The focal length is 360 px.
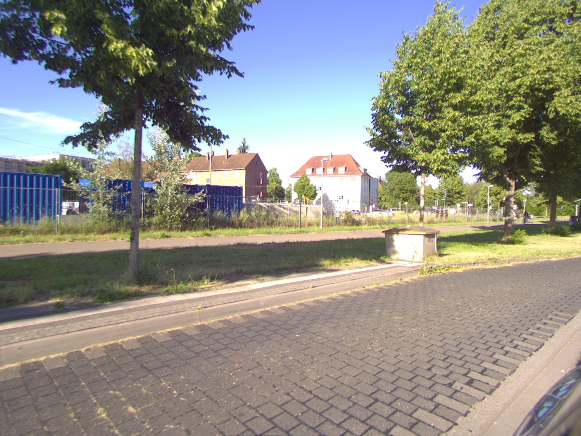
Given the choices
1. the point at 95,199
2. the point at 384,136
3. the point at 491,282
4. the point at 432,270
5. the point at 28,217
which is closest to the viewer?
the point at 491,282

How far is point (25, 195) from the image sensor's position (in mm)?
14348

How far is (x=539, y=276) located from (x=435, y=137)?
4990mm

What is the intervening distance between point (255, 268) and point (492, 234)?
824 inches

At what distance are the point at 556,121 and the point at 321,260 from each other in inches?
597

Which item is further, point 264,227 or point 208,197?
point 264,227

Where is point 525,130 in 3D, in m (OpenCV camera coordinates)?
(10.32, -3.71, 16.56)

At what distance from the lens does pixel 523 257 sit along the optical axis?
1135cm

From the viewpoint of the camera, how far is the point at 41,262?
7731 mm

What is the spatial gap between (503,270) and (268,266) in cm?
583

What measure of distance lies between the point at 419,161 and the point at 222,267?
711 cm

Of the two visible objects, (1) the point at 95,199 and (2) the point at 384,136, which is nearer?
(2) the point at 384,136

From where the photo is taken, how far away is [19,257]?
842 centimetres

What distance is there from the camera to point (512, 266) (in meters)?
9.95

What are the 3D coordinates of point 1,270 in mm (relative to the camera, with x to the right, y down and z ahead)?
(-5636, 986, 6704)

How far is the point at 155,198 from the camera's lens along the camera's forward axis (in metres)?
16.8

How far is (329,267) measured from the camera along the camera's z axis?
822 cm

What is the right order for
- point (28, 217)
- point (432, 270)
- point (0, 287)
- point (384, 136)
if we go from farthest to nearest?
1. point (28, 217)
2. point (384, 136)
3. point (432, 270)
4. point (0, 287)

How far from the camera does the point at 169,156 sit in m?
17.8

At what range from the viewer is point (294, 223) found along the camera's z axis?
23304 millimetres

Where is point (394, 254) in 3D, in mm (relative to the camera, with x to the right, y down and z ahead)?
(2938, 984, 10435)

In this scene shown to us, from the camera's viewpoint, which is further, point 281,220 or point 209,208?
point 281,220

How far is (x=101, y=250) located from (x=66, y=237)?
333cm
